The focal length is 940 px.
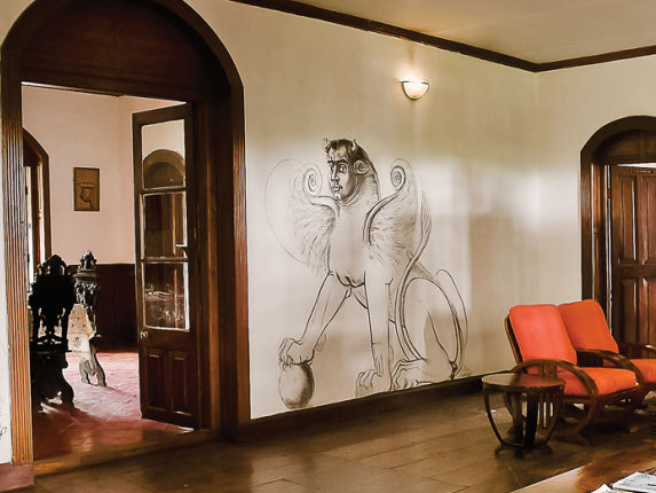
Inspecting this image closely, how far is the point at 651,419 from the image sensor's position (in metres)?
6.47

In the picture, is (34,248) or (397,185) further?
(34,248)

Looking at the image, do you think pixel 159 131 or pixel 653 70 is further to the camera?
pixel 653 70

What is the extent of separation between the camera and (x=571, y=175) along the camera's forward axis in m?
9.41

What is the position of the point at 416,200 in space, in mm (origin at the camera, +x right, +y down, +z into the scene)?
(729, -374, 8091)

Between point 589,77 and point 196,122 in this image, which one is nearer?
point 196,122

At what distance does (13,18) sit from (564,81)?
5.83 metres

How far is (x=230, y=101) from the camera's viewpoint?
6.53m

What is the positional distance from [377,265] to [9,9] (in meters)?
3.54

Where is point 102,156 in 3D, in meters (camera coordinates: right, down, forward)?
(-3.02, -1.17, 12.40)

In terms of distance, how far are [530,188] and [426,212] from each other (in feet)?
6.09

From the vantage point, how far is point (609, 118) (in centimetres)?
920

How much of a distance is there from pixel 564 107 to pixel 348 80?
2.94 metres

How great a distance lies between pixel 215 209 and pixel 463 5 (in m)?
2.44

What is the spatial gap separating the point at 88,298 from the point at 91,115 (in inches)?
125

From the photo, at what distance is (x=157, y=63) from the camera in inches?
248

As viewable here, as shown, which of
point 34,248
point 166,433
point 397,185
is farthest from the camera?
point 34,248

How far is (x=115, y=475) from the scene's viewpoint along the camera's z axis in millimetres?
5564

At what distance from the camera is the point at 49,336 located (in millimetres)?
7827

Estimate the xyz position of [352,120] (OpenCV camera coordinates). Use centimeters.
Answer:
(17, -96, 749)

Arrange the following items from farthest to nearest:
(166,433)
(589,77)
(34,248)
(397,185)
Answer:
1. (34,248)
2. (589,77)
3. (397,185)
4. (166,433)

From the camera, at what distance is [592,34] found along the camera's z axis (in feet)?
27.7

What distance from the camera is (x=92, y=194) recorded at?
1216 centimetres
